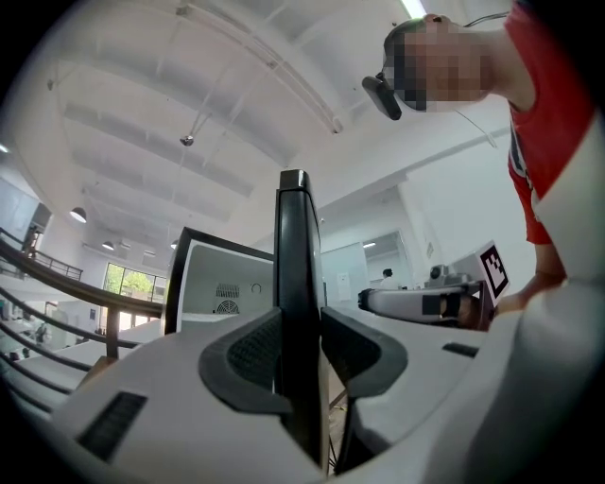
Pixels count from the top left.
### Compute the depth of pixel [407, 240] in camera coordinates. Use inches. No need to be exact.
105

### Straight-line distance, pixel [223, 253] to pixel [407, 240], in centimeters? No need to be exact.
340

